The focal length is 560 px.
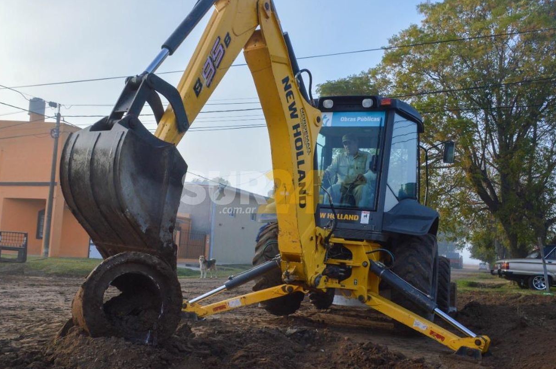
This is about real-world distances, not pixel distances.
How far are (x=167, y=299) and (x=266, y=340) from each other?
1640 millimetres

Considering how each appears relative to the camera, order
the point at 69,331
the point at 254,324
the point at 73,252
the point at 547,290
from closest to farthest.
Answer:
the point at 69,331 < the point at 254,324 < the point at 547,290 < the point at 73,252

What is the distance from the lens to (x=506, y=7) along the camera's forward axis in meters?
21.0

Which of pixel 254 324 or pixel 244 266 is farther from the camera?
pixel 244 266

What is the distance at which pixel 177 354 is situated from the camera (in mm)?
4316

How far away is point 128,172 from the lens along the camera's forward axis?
3.84m

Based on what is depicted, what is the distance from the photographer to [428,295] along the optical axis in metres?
6.78

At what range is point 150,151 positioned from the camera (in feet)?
13.1

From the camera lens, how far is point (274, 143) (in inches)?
233

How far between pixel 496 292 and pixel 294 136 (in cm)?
1305

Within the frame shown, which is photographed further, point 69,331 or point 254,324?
point 254,324

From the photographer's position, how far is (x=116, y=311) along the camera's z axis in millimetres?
4414

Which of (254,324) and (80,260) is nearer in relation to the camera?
(254,324)

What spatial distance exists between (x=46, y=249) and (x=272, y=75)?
787 inches

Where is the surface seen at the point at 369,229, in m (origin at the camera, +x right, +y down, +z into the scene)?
(1.13, 0.55, 6.97)

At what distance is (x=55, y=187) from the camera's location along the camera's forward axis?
2458 cm

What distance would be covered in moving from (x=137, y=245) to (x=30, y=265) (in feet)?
50.9

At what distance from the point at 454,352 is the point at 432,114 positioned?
14.4m

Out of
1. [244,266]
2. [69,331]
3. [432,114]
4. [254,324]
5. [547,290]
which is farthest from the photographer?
[244,266]

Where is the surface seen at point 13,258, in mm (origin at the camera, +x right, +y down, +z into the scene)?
(-9782, 2729, 20319)

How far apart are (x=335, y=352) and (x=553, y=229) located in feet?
60.5

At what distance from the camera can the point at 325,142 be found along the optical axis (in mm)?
7694

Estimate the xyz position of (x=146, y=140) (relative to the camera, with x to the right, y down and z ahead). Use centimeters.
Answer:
(-94, -31, 398)
